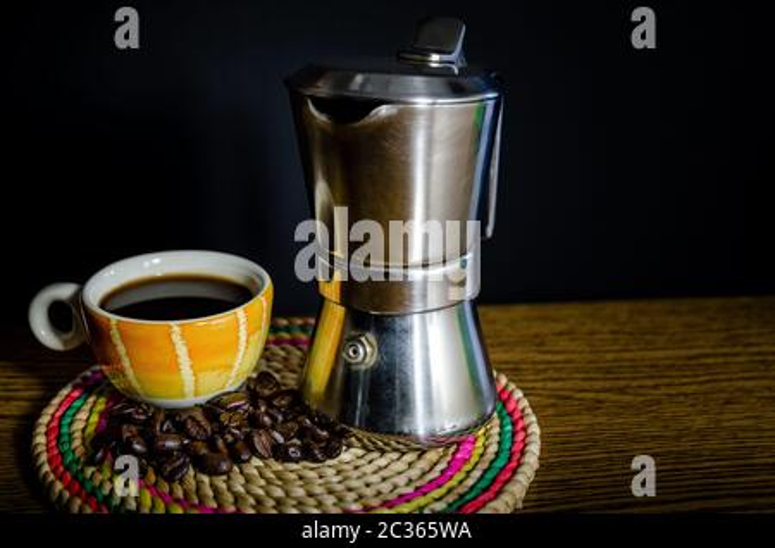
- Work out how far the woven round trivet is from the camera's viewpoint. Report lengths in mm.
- Approximately 484 mm.
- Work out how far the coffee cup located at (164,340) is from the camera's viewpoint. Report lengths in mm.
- Approximately 496 mm.
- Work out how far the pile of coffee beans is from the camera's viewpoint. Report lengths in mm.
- Approximately 509 mm.
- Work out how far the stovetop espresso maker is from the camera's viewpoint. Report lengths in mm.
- Approximately 480 mm.
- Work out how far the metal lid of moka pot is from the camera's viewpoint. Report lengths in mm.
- Approximately 454 mm.
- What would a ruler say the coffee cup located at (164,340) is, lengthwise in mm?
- around 101 mm
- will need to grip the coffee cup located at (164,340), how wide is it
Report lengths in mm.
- It's about 65 mm across.
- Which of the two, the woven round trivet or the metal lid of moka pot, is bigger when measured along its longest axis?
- It's the woven round trivet.
